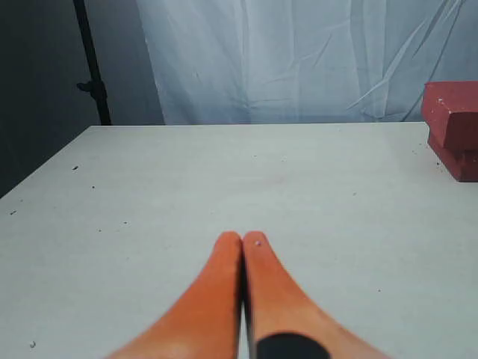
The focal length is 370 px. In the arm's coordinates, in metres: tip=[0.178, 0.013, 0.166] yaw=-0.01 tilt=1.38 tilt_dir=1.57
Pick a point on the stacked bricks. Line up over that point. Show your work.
Stacked bricks: pixel (452, 127)
Spot straight below the gripper: below the picture
Error right in the picture ≈ 0.259 m
Error up in the picture ≈ 0.330 m
Picture right, in the arm's axes = (cos(yaw), sin(yaw)) = (cos(-0.01), sin(-0.01)) = (1.000, -0.010)
Picture up, in the arm's axes = (-sin(yaw), cos(yaw)) = (0.010, 1.000)
Move = error right × picture right + error up × picture up = 0.259 × (1.000, -0.010) + 0.330 × (0.010, 1.000) = (0.262, 0.327) m
Target = tip + move = (0.178, 0.013) + (0.262, 0.327) = (0.440, 0.340) m
Distance to move = √(0.262² + 0.327²) = 0.419 m
Lined up before moving (within 0.02 m)? 0.419 ≥ 0.02, so no
